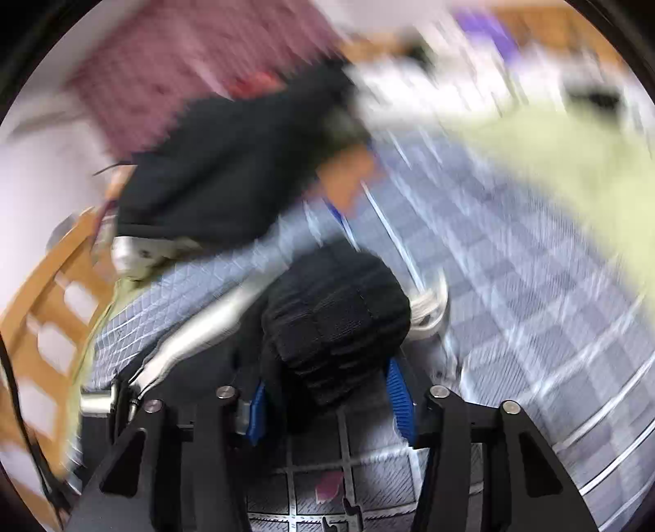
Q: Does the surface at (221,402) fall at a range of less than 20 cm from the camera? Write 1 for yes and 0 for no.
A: 1
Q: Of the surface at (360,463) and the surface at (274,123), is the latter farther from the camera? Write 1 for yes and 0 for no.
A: 1
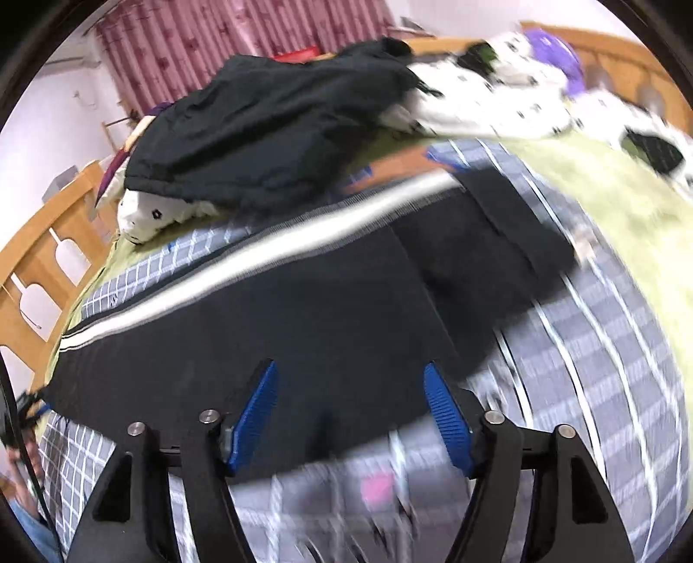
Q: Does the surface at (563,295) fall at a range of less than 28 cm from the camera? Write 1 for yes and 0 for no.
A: 1
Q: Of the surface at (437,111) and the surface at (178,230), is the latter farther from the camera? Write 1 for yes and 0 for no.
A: 1
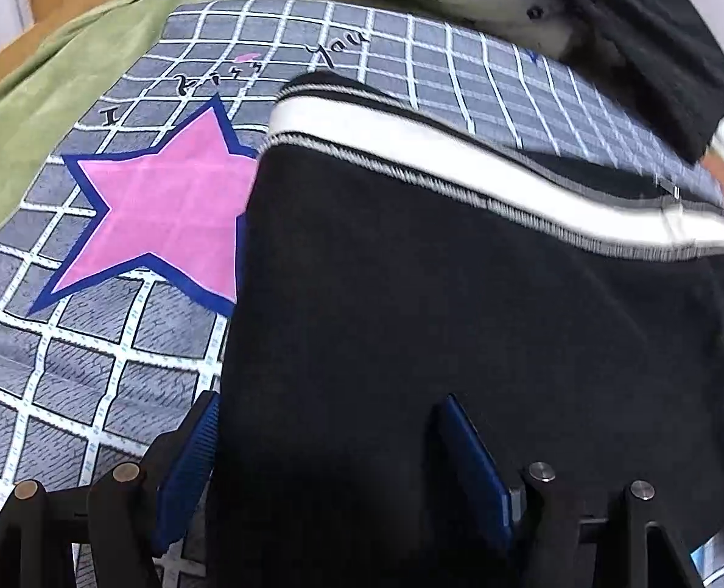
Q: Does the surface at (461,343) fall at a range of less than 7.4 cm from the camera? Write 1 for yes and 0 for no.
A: 0
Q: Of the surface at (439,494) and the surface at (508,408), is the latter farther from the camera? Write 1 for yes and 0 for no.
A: 1
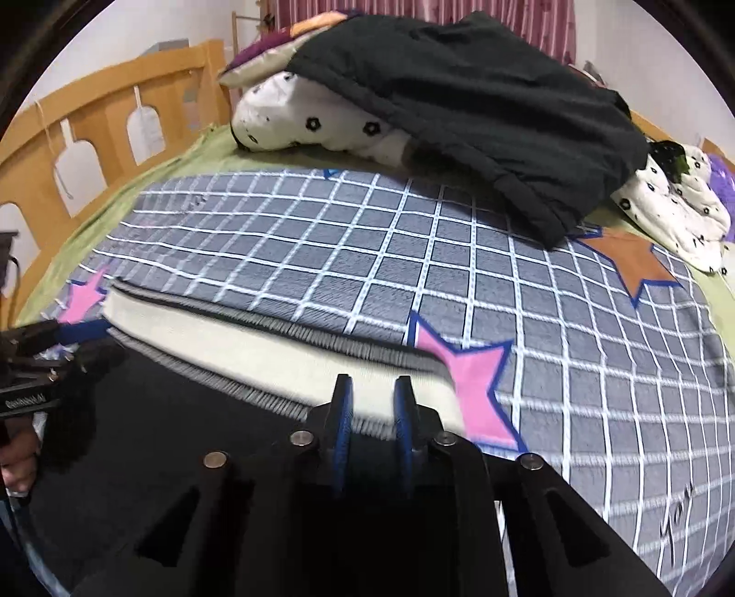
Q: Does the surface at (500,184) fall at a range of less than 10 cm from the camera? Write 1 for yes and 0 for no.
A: 0
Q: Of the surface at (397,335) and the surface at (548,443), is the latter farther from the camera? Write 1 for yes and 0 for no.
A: 0
